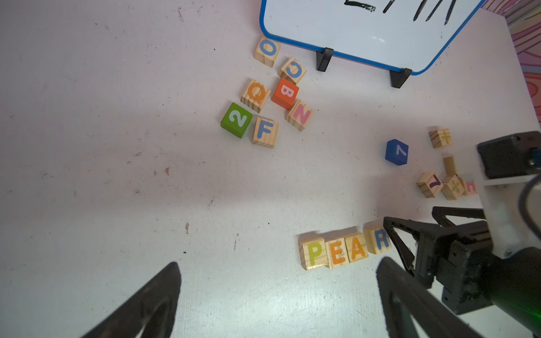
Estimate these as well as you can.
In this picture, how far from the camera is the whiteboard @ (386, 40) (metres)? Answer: 0.286 metres.
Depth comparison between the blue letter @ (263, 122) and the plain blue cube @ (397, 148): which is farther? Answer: The plain blue cube.
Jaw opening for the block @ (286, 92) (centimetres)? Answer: 2.9 centimetres.
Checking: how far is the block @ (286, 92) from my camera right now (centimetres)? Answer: 26.1 centimetres.
